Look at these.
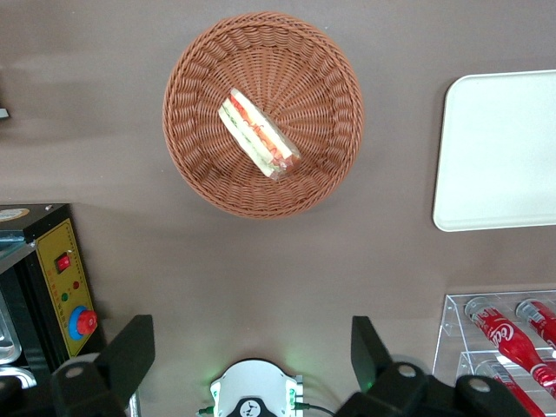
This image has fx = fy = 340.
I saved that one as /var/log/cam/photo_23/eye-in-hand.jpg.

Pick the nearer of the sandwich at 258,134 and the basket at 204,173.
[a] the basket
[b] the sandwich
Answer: b
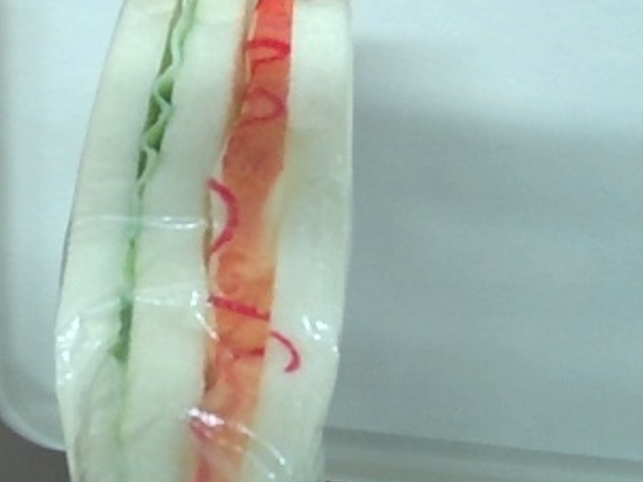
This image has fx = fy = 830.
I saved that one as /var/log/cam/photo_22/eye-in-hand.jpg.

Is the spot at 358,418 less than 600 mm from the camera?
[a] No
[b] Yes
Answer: b
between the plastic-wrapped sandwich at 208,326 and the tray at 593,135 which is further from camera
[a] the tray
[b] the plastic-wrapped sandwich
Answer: a
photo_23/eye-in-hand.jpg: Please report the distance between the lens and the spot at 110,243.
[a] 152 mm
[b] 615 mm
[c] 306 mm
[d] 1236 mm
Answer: b
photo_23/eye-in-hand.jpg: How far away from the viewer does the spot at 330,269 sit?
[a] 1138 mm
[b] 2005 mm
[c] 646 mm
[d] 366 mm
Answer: c
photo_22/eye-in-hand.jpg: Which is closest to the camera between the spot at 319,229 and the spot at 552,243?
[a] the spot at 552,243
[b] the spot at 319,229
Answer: b
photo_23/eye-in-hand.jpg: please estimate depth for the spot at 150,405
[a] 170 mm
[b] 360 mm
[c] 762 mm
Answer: c
